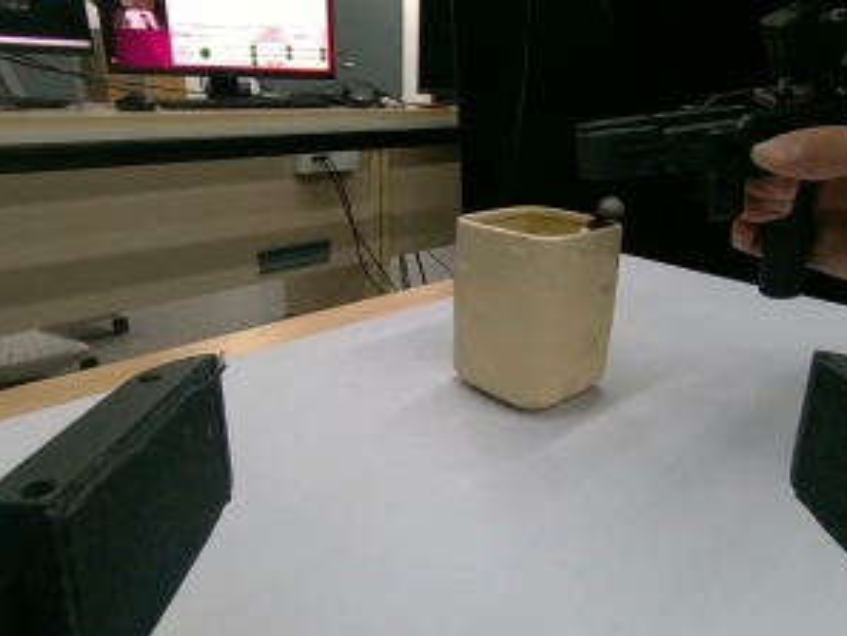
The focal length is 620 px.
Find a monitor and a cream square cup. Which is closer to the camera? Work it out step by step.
Monitor: pixel (238, 38), depth ≈ 165.0 cm
Cream square cup: pixel (537, 263), depth ≈ 33.8 cm
Depths: 33.8 < 165.0
Closer to the camera: cream square cup
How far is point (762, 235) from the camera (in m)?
0.345
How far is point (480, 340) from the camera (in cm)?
38.1
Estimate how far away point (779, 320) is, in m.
0.537
